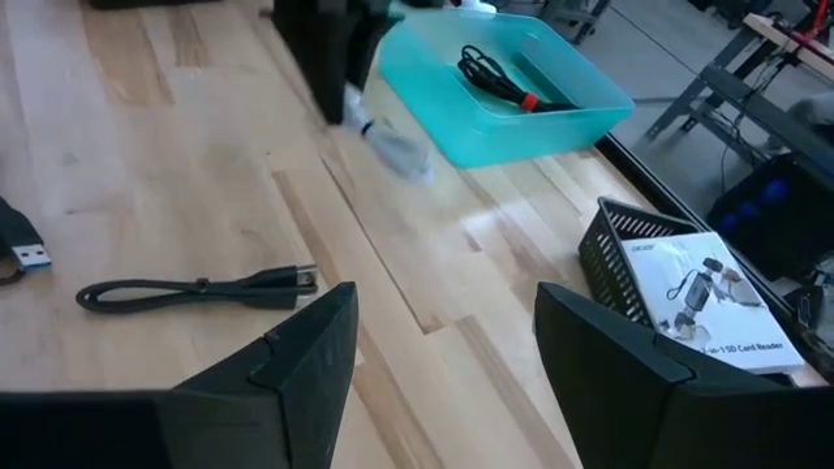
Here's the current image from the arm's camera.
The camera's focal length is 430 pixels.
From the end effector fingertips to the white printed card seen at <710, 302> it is 290 mm.
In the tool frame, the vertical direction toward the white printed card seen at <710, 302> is down.
